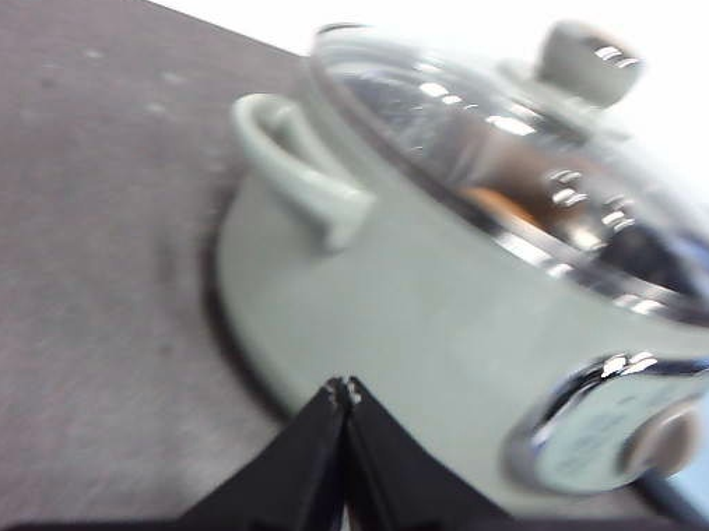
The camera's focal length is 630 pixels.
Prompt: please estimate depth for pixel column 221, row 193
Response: I'd estimate 43.6 centimeters.

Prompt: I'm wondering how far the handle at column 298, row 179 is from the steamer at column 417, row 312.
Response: Approximately 6.4 centimeters.

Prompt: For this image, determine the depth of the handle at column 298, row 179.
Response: That's 21.9 centimeters.

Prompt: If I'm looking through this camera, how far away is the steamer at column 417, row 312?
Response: Looks like 22.9 centimeters.

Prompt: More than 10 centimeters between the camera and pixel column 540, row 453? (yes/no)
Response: yes

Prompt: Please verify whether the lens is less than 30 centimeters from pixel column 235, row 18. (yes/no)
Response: no

